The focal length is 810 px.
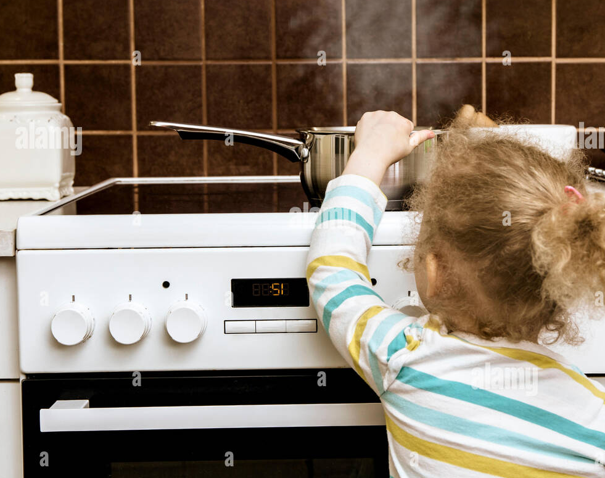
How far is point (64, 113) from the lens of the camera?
1.66 metres

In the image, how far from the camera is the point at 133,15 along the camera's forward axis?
5.39 ft

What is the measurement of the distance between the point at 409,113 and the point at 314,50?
231mm

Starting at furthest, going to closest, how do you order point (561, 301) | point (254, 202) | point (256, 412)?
point (254, 202)
point (256, 412)
point (561, 301)

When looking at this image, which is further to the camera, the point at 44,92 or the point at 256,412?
the point at 44,92

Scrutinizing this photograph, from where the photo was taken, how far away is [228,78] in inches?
65.3

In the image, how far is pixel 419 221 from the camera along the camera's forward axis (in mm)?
936

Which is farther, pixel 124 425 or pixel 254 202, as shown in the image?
pixel 254 202

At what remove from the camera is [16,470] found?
104 centimetres

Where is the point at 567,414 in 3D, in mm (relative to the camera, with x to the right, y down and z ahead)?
(265, 175, 804)

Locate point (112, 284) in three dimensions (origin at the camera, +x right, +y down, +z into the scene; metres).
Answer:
(-0.23, 0.06, 0.99)

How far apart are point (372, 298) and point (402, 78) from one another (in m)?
0.88

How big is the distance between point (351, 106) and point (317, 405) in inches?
32.4

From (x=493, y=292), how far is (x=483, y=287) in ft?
0.04

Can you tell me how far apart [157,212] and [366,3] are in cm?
78

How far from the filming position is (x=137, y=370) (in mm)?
1007

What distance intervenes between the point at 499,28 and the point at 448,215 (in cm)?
94

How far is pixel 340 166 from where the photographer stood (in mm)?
1066

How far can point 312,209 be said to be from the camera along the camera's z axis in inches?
43.8

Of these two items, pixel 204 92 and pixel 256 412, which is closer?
pixel 256 412

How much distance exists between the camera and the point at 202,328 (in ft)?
3.21

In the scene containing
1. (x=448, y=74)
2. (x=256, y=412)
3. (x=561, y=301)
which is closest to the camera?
(x=561, y=301)

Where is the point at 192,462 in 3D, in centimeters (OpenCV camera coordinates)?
(-14, 29, 104)
